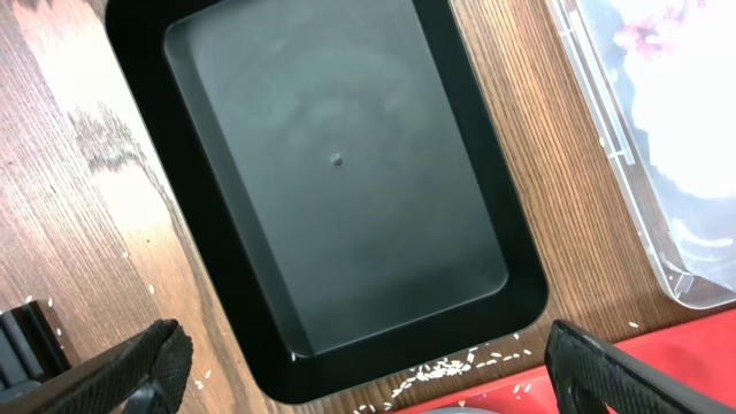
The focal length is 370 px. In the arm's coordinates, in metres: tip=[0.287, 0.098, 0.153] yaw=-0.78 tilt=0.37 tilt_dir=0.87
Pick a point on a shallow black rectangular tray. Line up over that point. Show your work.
Shallow black rectangular tray: at (311, 101)
Spot straight below the gripper: (375, 236)
Error right in the image: about -0.045 m
Error up in the image: about 0.091 m
Image right, in the arm's axes = (cos(yaw), sin(yaw)) = (cos(-0.78), sin(-0.78)) = (0.711, -0.703)
Image up, in the arm's axes = (-sin(yaw), cos(yaw)) = (0.703, 0.711)
Move = error right * image right + error up * image up = -0.045 * (0.711, -0.703) + 0.091 * (0.703, 0.711) = (0.032, 0.096) m
New position = tip + move = (0.287, 0.098) + (0.032, 0.096) = (0.319, 0.194) m
Distance to move = sqrt(0.032^2 + 0.096^2) = 0.101 m
Lined up already (within 0.02 m)? 0.101 >= 0.02, so no
